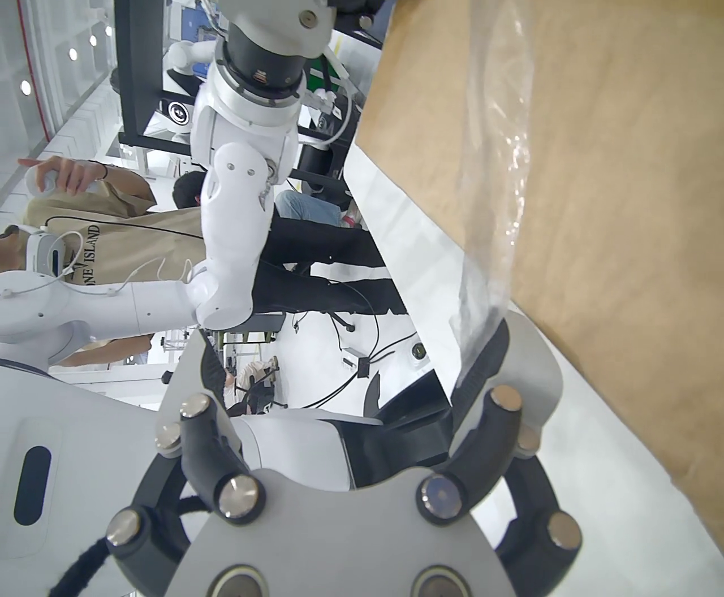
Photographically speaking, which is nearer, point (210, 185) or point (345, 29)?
point (345, 29)

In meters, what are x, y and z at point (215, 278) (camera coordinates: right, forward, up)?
(-0.207, 0.409, 0.030)

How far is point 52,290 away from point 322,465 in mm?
490

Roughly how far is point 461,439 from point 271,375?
9.826 ft

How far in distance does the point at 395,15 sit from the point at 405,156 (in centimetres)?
8.7

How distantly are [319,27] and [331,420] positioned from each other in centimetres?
59.7

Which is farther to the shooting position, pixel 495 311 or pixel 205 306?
pixel 205 306

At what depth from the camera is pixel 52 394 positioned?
0.27m

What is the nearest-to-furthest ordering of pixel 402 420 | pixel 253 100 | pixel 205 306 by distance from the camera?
1. pixel 253 100
2. pixel 205 306
3. pixel 402 420

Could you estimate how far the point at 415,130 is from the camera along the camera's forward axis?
0.14 meters

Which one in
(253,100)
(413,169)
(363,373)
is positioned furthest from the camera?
(363,373)

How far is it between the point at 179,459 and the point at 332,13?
0.23 meters

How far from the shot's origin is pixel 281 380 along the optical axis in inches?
106.90

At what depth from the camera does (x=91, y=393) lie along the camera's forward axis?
317mm

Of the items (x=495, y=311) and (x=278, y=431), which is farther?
(x=278, y=431)

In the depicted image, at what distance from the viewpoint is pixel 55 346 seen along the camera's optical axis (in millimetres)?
362

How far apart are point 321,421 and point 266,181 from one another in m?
0.45

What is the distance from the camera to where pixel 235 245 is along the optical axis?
0.34 m

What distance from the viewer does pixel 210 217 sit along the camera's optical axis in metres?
0.30

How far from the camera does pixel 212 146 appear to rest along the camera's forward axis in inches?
9.93

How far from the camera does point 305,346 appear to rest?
2.30m

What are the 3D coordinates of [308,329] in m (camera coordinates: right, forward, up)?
(-0.366, 2.277, -0.257)

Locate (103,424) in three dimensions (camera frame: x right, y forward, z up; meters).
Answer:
(-0.279, 0.294, -0.139)
